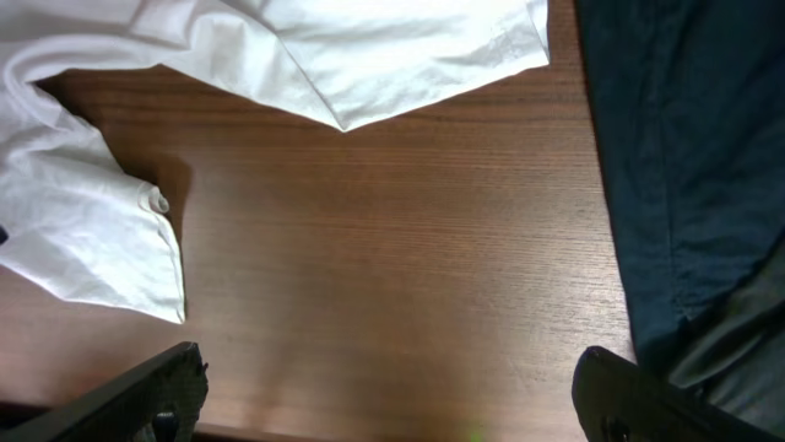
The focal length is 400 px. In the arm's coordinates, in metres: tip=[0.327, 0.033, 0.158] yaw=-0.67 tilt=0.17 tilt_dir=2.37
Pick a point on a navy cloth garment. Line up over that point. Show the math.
Navy cloth garment: pixel (685, 55)
Going straight down, the gripper lands at: (435, 168)
Offset right in the image ≈ 0.122 m
Offset up in the image ≈ 0.067 m
Image right, in the arm's axes = (cos(yaw), sin(yaw)) = (cos(-0.67), sin(-0.67)) = (0.784, -0.621)
Image up, in the arm's axes = (-sin(yaw), cos(yaw)) = (0.621, 0.784)
Move = offset right * image right + offset up * image up = 0.122 * (0.784, -0.621) + 0.067 * (0.621, 0.784) = (0.137, -0.023) m
Target = tip + move = (0.327, 0.033) + (0.137, -0.023) = (0.464, 0.010) m
Distance to move = sqrt(0.137^2 + (-0.023)^2) = 0.139 m
Lined up before the move (within 0.02 m)? 0.139 >= 0.02, so no
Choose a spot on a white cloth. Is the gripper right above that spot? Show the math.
White cloth: pixel (347, 62)
Going straight down, the gripper lands at: (435, 168)
Offset right in the image ≈ -0.054 m
Offset up in the image ≈ 0.062 m
Image right, in the arm's axes = (cos(yaw), sin(yaw)) = (cos(-0.67), sin(-0.67)) = (0.784, -0.621)
Image up, in the arm's axes = (-sin(yaw), cos(yaw)) = (0.621, 0.784)
Move = offset right * image right + offset up * image up = -0.054 * (0.784, -0.621) + 0.062 * (0.621, 0.784) = (-0.004, 0.082) m
Target = tip + move = (0.327, 0.033) + (-0.004, 0.082) = (0.323, 0.115) m
Distance to move = sqrt((-0.004)^2 + 0.082^2) = 0.082 m
Lined up (within 0.02 m)? 0.082 >= 0.02, so no
